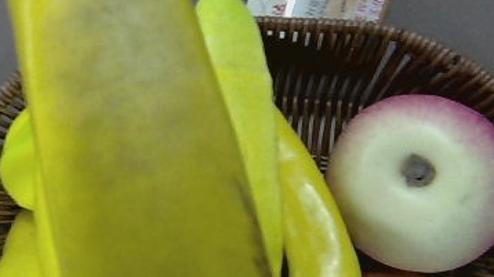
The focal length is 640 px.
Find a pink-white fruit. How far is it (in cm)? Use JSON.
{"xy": [422, 177], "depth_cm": 26.6}
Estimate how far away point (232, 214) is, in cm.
12.9
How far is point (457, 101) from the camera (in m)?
0.309
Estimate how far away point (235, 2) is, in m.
0.272
